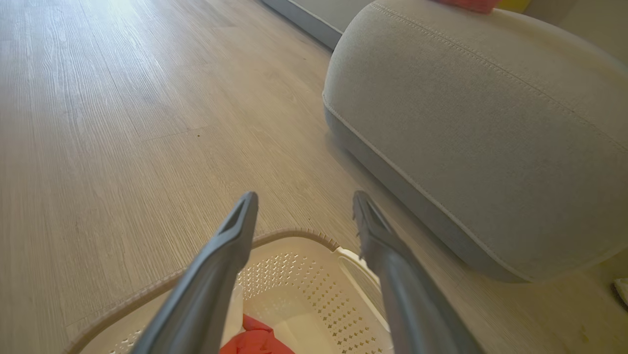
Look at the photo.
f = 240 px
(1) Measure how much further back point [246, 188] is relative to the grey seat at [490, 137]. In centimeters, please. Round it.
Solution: 16 cm
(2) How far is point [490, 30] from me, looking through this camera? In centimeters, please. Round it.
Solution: 35 cm
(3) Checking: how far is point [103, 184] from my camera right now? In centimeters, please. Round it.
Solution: 44 cm
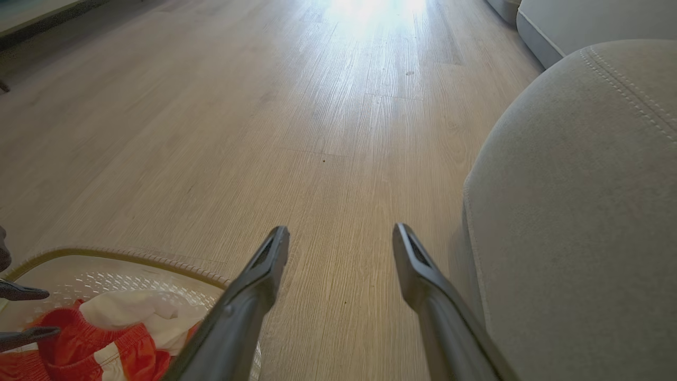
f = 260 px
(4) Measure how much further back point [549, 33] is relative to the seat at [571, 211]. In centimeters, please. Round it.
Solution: 68 cm
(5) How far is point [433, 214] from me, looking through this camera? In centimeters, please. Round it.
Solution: 52 cm
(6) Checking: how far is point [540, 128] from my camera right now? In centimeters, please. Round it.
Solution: 25 cm
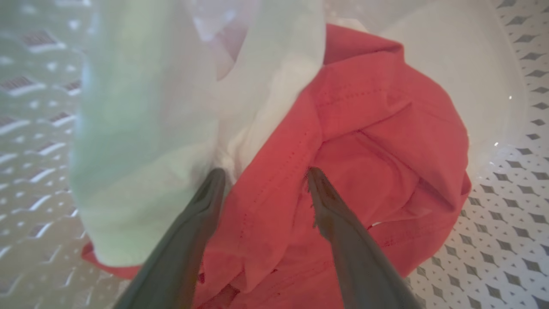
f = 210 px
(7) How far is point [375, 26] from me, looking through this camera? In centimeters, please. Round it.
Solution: 13 cm
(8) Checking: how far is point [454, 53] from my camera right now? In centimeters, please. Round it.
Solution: 13 cm
